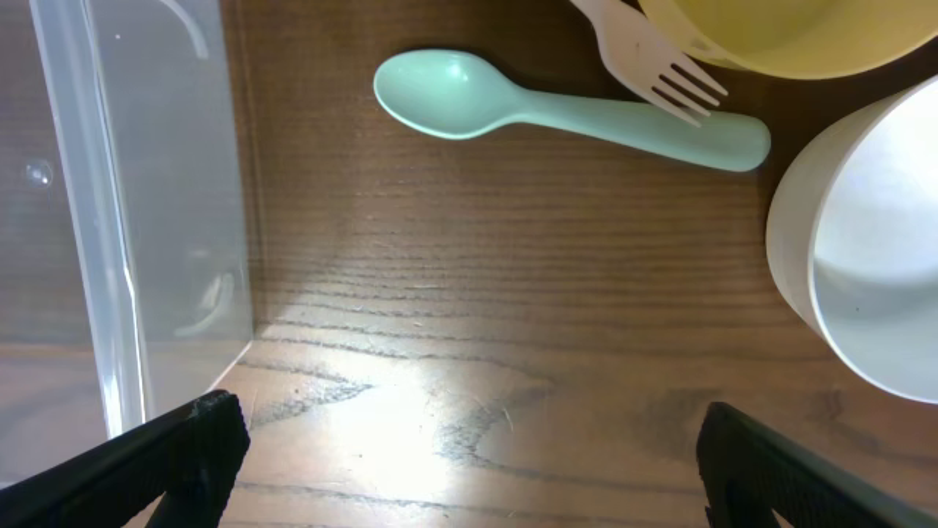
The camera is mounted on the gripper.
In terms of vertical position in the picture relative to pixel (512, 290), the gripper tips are further down.
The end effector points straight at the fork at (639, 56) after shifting 7cm to the right and 7cm up.
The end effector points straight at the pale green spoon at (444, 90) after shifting 1cm to the left and 6cm up.
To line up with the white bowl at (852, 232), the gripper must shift right.
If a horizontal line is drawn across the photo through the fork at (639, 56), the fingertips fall below it.
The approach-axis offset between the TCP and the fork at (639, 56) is 13cm.
